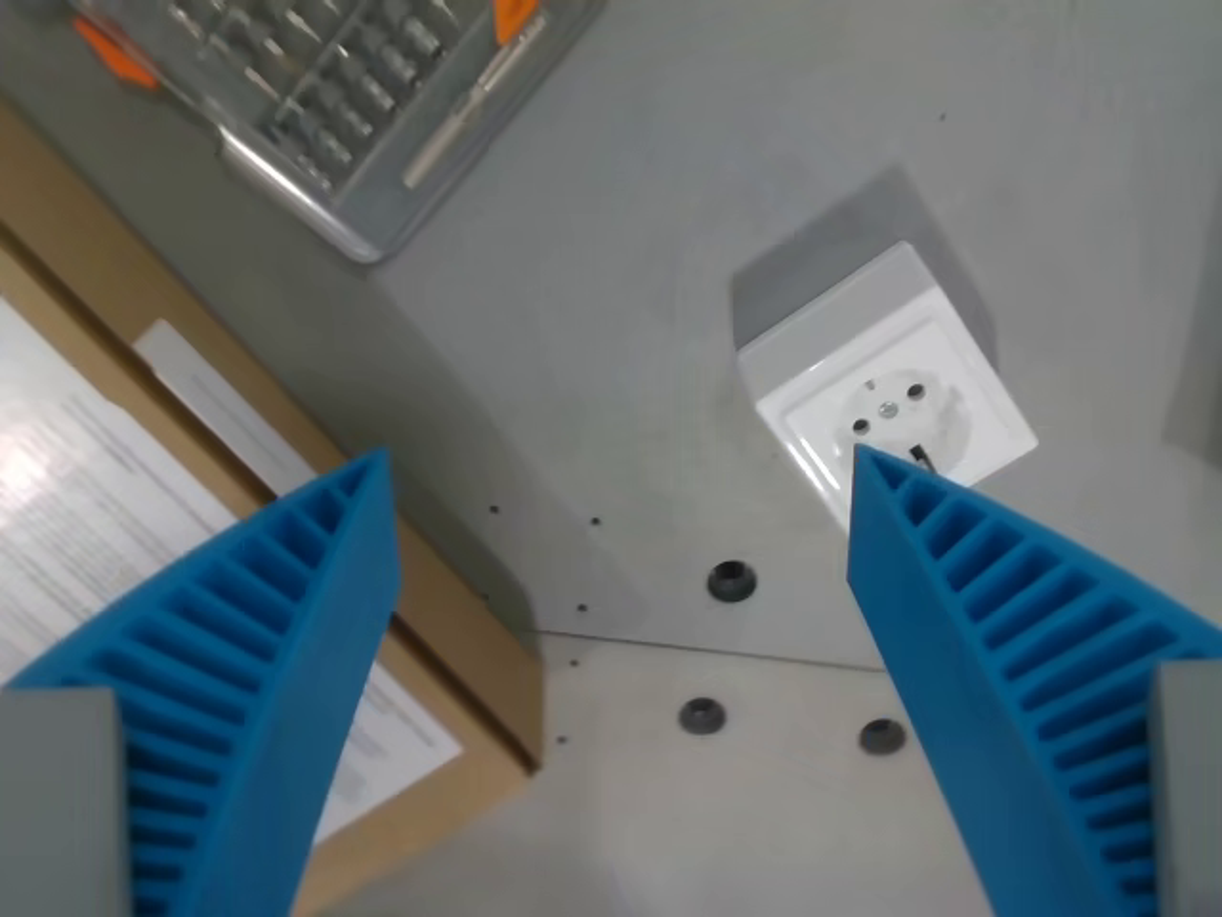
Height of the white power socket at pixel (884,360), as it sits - 5 cm
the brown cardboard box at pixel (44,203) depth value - 33 cm
